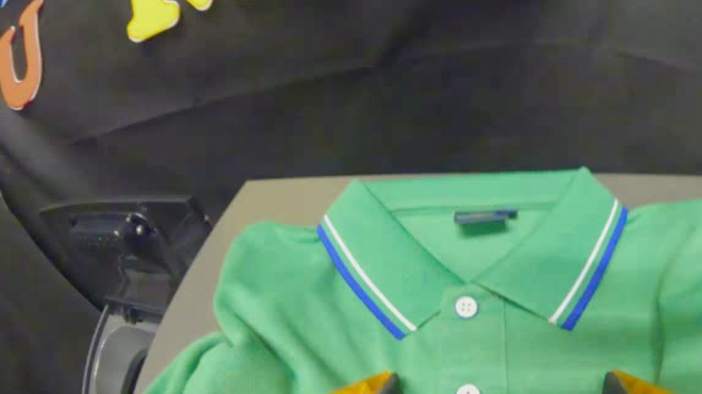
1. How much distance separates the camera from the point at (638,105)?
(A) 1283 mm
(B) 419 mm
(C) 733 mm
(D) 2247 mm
B
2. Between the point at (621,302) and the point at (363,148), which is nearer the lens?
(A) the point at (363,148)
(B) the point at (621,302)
B
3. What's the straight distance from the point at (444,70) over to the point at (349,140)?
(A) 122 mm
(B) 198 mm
B
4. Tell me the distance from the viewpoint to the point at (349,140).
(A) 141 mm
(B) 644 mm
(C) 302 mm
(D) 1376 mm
B
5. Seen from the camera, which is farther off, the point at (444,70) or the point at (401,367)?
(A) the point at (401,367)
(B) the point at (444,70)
B
